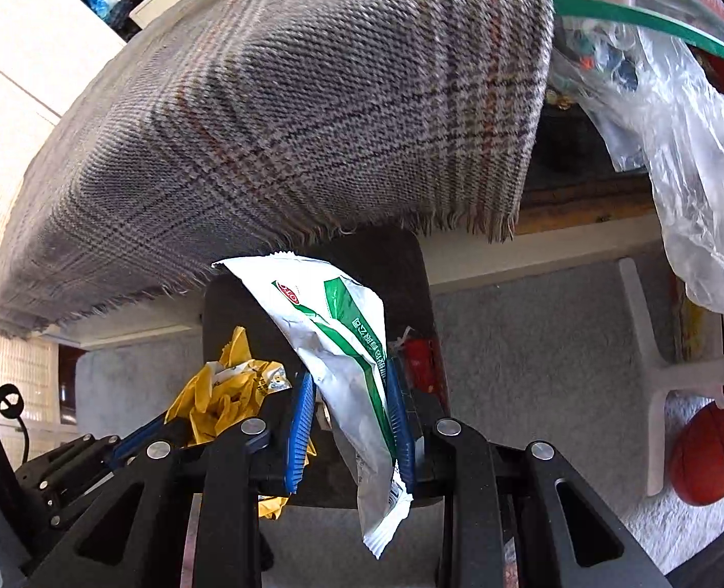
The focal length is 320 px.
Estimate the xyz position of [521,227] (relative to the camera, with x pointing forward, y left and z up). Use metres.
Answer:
(0.356, -0.201, 0.083)

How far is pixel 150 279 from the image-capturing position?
0.241m

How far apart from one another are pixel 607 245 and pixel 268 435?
46.5cm

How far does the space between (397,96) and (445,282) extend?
1.015ft

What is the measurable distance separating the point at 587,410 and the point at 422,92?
0.425 m

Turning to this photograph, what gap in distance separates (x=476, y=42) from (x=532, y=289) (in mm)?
370

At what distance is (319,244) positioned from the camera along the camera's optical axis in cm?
23.1

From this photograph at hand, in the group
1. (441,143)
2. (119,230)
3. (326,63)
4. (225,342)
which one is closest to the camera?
(326,63)

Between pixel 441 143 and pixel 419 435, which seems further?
pixel 441 143

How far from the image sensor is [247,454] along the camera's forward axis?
6.6 cm

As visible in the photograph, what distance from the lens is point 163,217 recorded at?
16.0 cm

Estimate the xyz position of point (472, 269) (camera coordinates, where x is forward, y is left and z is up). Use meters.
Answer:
(0.386, -0.142, 0.031)

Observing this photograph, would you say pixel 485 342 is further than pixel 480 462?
Yes

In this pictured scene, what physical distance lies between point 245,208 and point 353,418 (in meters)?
0.134

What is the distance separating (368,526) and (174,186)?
177 mm

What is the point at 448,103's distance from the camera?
0.356ft

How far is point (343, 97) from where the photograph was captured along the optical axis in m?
0.105

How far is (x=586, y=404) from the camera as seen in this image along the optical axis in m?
0.325

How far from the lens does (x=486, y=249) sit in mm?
380

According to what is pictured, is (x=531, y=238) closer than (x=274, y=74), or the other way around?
(x=274, y=74)

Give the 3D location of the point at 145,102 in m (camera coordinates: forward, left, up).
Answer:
(0.104, 0.103, 0.093)

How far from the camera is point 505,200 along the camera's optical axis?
162mm

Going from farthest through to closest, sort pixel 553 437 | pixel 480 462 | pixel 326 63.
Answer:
1. pixel 553 437
2. pixel 326 63
3. pixel 480 462
